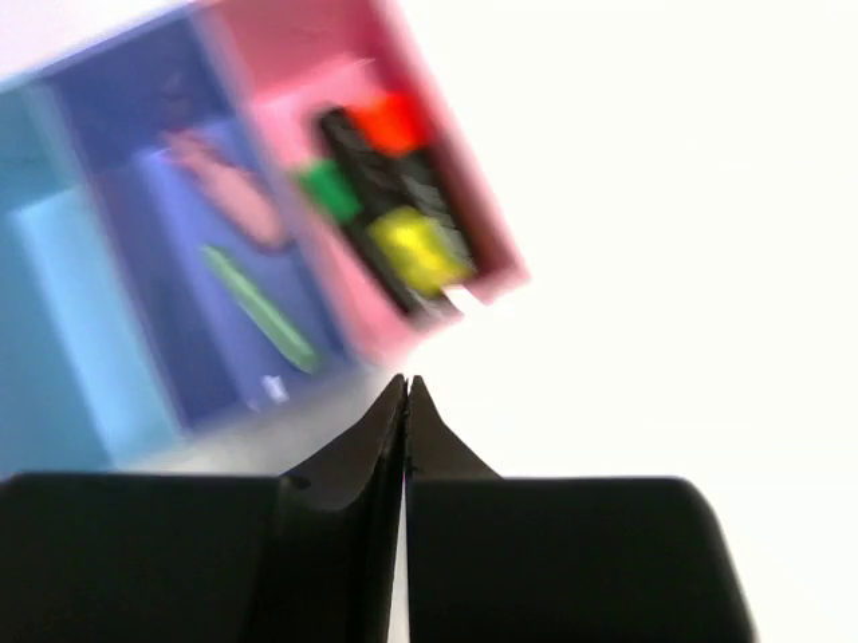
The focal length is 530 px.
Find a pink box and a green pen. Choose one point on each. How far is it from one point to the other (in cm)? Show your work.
Pink box: at (299, 56), depth ≈ 25.9 cm
Green pen: at (260, 308), depth ≈ 25.1 cm
Offset across the image ≈ 12.6 cm
Depth offset = 25.9 - 25.1 = 0.8 cm
Straight-line distance = √(offset across the image² + depth offset²) = √(12.6² + 0.8²) = 12.6 cm
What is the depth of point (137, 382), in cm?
26.8
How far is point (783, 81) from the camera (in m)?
0.283
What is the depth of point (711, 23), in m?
0.286
